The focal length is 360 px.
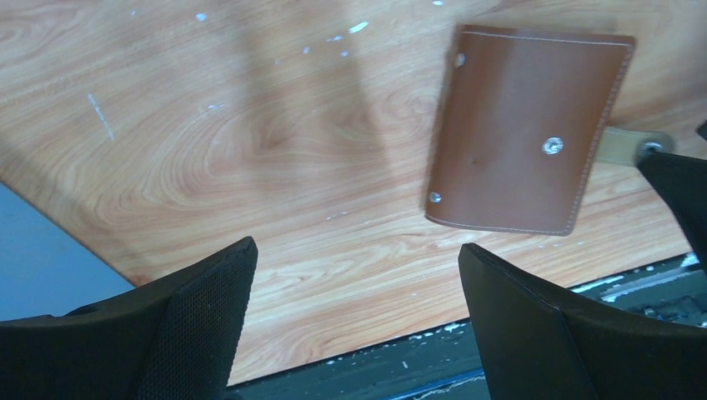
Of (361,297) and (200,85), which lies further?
(361,297)

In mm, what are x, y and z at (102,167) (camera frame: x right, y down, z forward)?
(-135, -19, 187)

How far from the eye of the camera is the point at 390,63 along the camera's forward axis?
0.176m

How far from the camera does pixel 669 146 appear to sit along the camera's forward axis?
194 millimetres

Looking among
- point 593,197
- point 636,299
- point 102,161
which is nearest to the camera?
point 102,161

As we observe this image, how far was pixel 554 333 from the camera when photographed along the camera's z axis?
7.7 centimetres

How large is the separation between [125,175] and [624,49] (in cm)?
25.3

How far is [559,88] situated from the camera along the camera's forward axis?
0.553ft

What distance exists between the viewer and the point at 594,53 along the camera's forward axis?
0.162 meters

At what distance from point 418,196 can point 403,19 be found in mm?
95

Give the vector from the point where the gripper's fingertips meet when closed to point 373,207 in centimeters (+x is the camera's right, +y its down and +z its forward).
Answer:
(0.9, -1.7, 6.5)

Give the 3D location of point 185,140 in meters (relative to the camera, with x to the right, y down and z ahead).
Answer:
(-0.090, -0.033, 0.184)

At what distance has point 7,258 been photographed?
0.166 metres

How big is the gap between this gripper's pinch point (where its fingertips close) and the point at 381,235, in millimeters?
77

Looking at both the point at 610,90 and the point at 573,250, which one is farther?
the point at 573,250

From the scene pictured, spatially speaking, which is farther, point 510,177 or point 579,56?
point 510,177

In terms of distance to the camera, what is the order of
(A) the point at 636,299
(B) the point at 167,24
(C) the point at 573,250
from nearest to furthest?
(B) the point at 167,24, (C) the point at 573,250, (A) the point at 636,299

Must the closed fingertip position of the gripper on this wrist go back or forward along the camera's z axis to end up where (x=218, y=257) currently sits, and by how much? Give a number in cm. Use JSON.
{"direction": "back", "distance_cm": 3.1}

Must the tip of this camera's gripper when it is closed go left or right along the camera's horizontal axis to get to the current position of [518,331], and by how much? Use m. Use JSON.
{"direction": "right", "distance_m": 0.043}

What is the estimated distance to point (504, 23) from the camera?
0.565 feet

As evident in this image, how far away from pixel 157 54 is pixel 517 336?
184 millimetres

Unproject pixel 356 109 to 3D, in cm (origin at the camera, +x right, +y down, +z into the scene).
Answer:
(-0.2, -4.9, 18.6)

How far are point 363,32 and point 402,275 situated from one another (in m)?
0.151

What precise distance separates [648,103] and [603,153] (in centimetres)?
3.6

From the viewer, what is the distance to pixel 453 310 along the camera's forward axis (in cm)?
26.4

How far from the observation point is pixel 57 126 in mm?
175

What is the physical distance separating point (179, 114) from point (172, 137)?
0.013 meters
